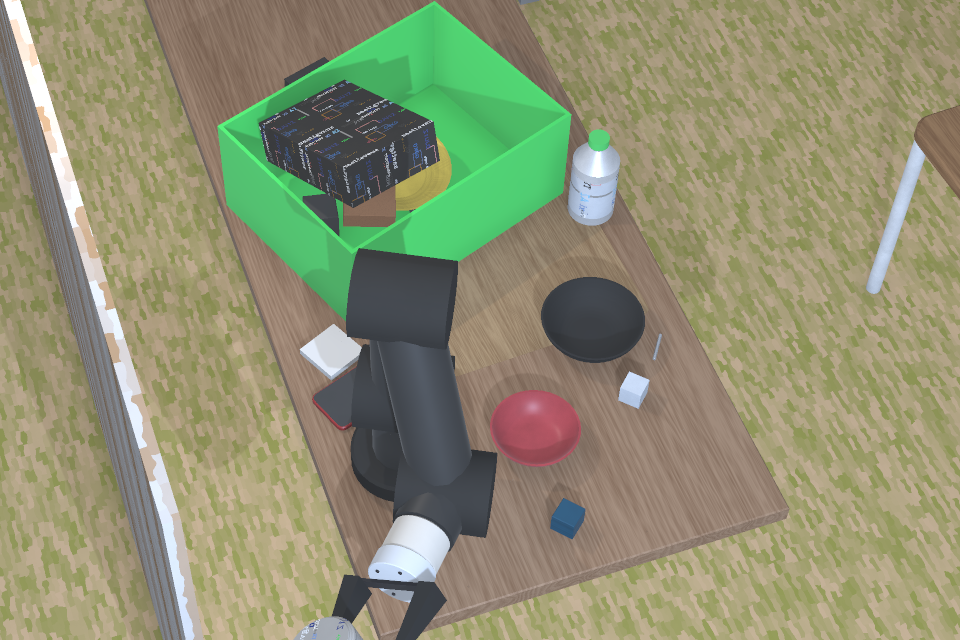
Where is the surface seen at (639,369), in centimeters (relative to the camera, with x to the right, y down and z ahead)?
(22.2, 6.9, 254.1)

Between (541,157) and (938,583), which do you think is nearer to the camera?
(541,157)

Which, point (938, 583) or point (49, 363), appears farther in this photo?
point (49, 363)

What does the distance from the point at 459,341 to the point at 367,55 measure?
0.46 metres

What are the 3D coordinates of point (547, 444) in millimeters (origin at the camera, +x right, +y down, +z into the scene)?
(91, 168, 2456)

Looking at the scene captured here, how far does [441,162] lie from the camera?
105.54 inches

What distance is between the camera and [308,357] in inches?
99.34

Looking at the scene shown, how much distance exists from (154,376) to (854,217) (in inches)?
56.42

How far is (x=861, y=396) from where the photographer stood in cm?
343.5

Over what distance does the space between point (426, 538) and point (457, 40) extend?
33.93 inches

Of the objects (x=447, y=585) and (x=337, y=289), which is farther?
(x=337, y=289)

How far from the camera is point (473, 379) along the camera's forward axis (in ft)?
8.27

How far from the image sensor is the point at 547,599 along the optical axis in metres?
3.15

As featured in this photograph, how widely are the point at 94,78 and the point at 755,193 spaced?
1.41 metres

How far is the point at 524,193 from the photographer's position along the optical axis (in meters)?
2.65

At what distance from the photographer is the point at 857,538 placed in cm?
324.8

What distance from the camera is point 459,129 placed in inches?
110.15

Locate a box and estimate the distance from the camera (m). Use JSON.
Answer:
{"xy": [349, 142], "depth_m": 2.510}
